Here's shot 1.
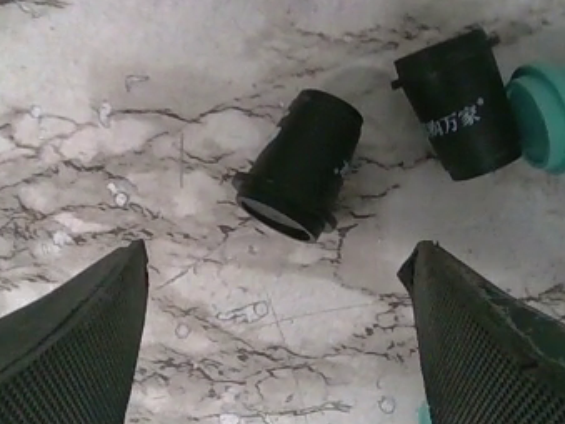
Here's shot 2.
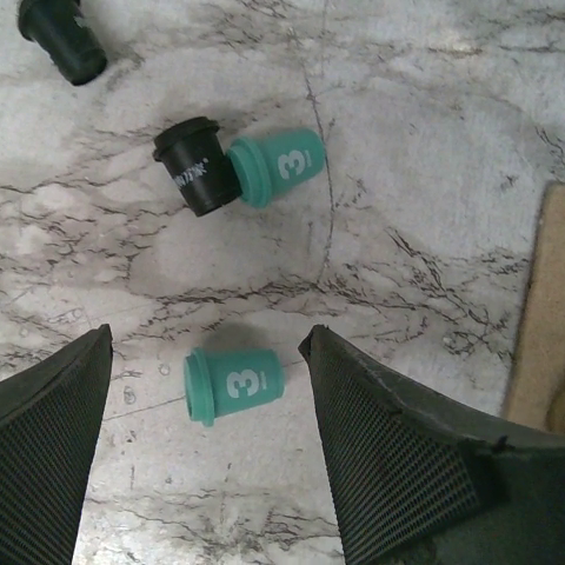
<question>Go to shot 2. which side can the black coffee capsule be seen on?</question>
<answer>left</answer>
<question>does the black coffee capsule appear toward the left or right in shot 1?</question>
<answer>right</answer>
